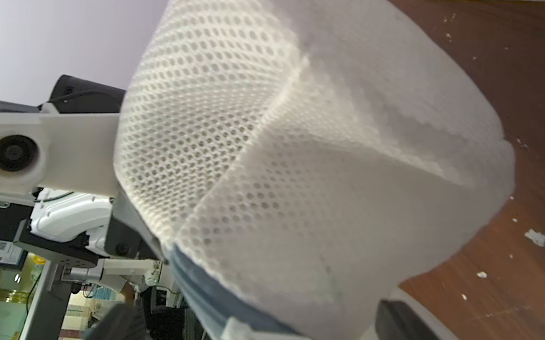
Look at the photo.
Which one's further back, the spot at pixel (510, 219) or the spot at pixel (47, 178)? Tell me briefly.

The spot at pixel (510, 219), I'd say.

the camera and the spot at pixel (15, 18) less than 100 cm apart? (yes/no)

Yes.

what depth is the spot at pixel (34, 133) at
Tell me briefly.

The spot at pixel (34, 133) sits about 18.5 cm away.

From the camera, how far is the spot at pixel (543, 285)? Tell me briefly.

26.7 cm or so.

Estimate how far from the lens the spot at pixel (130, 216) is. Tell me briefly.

The camera is 20.3 cm from the spot at pixel (130, 216).

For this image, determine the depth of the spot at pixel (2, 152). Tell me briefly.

Looks like 18.5 cm.

